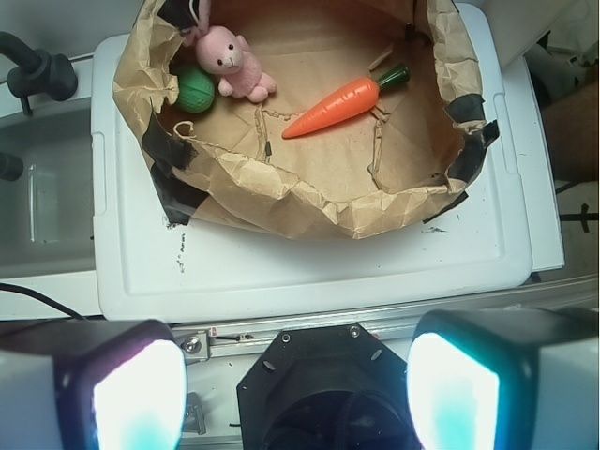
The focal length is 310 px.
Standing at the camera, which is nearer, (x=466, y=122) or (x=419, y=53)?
(x=466, y=122)

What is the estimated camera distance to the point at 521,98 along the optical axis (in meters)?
0.294

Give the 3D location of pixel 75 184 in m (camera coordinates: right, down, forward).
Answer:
(-0.210, -0.045, 0.299)

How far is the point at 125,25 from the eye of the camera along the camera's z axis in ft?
0.977

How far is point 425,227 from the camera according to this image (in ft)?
0.938

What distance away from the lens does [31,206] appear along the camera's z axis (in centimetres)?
29.8

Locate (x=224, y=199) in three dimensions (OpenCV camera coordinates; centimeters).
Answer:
(-3.8, -1.9, 19.4)

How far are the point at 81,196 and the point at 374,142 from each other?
29.1cm

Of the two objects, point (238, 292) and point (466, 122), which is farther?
point (238, 292)

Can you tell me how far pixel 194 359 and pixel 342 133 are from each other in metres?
0.252

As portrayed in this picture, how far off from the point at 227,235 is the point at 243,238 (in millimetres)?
15

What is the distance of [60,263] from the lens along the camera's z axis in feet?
0.957

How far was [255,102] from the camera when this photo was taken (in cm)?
29.4

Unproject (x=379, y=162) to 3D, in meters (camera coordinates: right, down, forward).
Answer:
(0.089, -0.063, 0.290)

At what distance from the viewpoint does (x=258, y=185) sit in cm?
18.1

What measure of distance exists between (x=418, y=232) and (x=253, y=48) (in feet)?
0.786

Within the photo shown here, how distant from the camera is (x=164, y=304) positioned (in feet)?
0.930

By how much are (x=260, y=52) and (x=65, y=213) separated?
0.824 ft

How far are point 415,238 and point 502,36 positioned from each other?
0.710ft

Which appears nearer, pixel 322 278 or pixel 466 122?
pixel 466 122

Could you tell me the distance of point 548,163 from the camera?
29.3 cm
